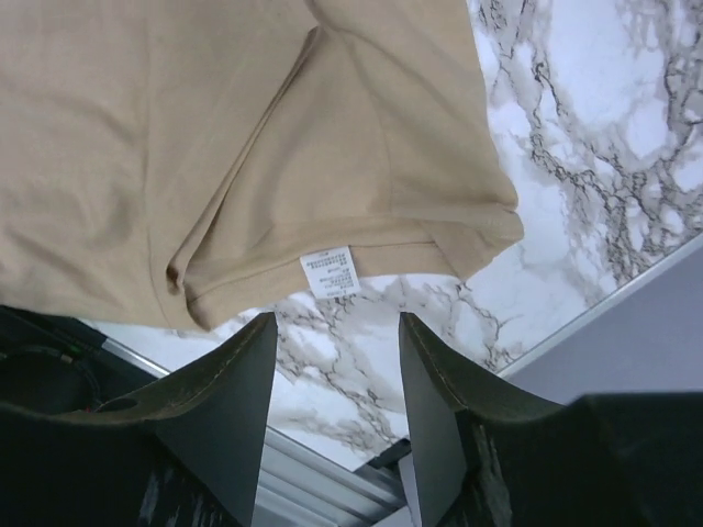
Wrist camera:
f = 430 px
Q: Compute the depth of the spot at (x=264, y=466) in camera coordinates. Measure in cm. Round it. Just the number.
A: 38
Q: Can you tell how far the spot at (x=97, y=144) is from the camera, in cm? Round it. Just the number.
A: 23
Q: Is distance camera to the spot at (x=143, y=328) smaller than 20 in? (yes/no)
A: Yes
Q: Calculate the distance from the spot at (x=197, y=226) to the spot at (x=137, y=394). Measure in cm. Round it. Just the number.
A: 18
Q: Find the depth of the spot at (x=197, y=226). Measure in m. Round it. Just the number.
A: 0.25
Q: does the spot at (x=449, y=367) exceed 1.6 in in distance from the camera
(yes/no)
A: Yes
